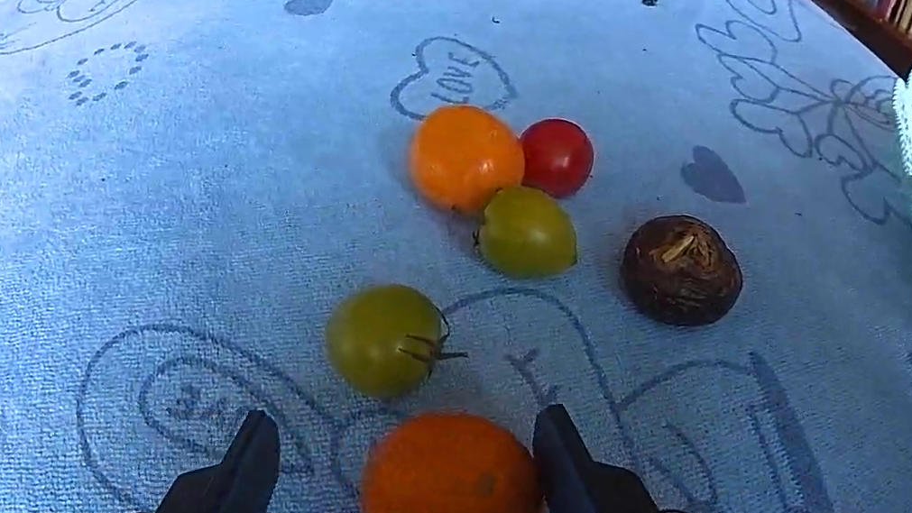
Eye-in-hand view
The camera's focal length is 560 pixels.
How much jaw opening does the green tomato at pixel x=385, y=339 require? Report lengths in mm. Approx. 28mm
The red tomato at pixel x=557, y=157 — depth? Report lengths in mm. Approx. 186mm
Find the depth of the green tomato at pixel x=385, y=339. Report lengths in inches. Approx. 5.2in
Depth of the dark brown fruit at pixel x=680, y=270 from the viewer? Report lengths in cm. Approx. 15.1cm
